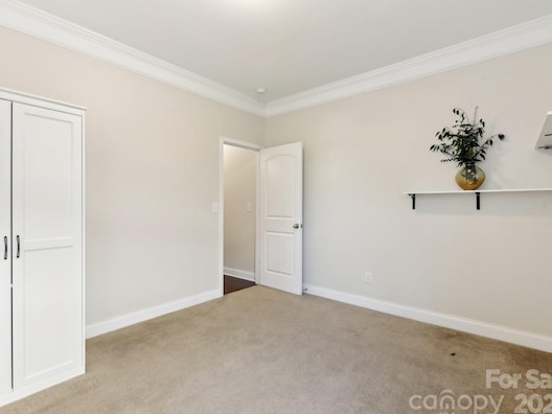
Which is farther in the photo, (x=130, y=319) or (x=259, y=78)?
(x=259, y=78)

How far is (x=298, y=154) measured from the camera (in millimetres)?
4063

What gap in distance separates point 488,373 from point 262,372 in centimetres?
162

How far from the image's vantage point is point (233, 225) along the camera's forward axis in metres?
5.08

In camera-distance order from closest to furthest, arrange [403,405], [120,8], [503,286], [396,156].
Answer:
[403,405] → [120,8] → [503,286] → [396,156]

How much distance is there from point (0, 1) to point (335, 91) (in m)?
3.23

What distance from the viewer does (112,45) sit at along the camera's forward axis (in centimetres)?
274

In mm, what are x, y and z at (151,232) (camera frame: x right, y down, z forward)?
(-1325, 271, 3142)

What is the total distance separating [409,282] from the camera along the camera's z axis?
10.9ft

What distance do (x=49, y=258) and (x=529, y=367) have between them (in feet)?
11.5

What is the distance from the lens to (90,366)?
7.15 feet

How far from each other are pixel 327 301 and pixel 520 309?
5.99 feet

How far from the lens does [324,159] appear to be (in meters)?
4.00

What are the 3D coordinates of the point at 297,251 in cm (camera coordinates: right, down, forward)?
(27, 59, 406)

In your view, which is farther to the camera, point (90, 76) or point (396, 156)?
point (396, 156)

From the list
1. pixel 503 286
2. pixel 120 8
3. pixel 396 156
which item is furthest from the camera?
pixel 396 156

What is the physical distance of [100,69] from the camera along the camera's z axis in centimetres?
273

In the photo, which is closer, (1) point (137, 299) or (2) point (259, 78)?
(1) point (137, 299)

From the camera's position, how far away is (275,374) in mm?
2175

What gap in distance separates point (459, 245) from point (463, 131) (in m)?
1.08

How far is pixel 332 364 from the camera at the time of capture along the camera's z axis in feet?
7.67

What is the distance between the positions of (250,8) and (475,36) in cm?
201

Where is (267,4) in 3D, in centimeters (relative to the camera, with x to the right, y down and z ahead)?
(-7, -153, 231)
